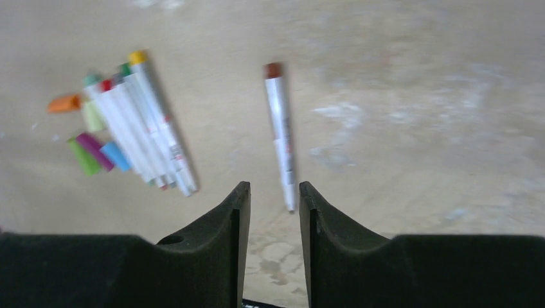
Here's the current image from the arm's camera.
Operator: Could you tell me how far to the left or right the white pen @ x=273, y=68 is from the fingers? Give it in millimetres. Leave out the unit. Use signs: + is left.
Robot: 1
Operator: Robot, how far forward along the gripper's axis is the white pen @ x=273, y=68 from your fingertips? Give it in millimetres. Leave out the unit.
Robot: 81
